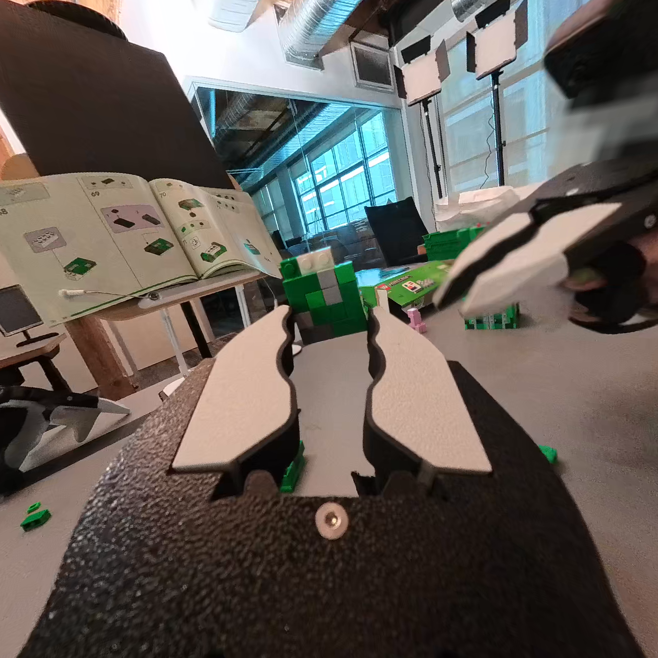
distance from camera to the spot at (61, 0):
0.47 metres
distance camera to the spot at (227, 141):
4.55 metres
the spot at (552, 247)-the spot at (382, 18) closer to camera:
the spot at (552, 247)
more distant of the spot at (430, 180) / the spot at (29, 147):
the spot at (430, 180)
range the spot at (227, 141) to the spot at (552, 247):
5.65 metres
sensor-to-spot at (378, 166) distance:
4.62 metres
